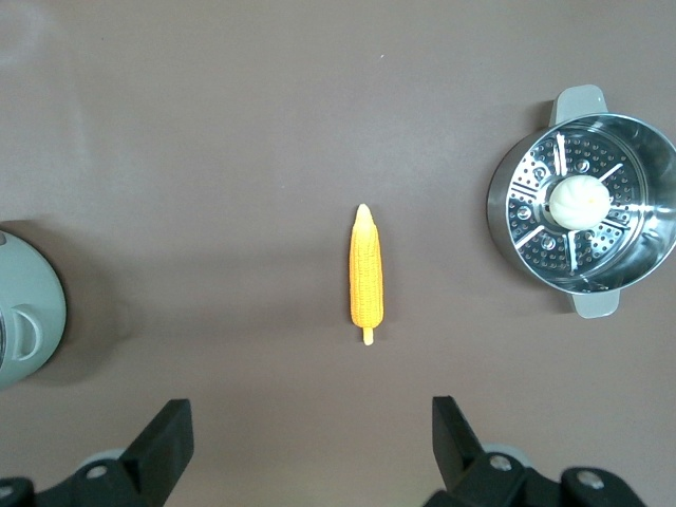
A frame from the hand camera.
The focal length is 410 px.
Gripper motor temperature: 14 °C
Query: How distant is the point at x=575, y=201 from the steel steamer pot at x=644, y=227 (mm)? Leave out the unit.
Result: 123
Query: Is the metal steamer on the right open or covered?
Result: Open, with no lid on
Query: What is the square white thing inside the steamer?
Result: It's round, not square
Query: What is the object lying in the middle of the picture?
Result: An ear of corn
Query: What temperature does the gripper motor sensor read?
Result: 14 °C
